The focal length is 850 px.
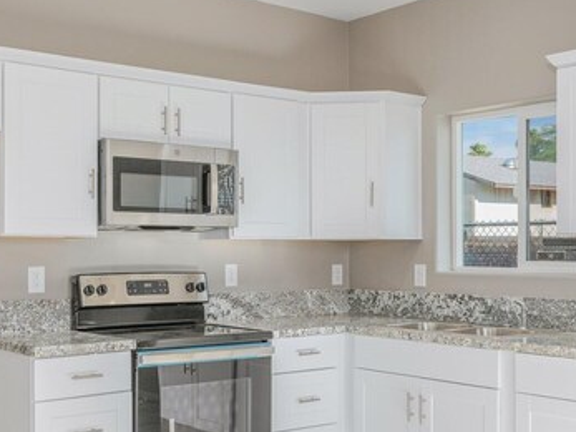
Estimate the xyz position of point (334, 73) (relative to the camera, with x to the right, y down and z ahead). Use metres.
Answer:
(0.27, -0.83, 5.03)

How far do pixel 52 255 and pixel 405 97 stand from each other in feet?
6.55

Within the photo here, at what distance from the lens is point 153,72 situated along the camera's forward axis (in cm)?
383

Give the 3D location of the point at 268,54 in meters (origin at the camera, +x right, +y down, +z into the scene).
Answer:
(-0.11, -0.89, 4.71)

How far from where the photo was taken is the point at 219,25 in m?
4.51

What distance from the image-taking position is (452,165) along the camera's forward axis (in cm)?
457

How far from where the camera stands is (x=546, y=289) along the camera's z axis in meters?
3.99

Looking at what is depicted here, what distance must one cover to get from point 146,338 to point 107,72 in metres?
1.16

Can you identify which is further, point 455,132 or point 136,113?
point 455,132

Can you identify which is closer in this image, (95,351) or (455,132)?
(95,351)

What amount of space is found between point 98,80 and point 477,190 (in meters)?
2.05

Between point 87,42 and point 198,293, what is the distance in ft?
4.31

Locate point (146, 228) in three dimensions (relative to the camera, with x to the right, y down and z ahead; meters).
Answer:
(-0.63, 0.06, 3.79)

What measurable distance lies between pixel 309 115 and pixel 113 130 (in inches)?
44.8

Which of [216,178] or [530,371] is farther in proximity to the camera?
[216,178]

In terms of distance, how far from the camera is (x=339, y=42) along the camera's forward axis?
5.07m

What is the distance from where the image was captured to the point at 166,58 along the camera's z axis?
429 cm

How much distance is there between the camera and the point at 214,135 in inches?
160

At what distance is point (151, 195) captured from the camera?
3.77 m

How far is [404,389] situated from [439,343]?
312mm

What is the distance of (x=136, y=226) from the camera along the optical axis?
12.2ft
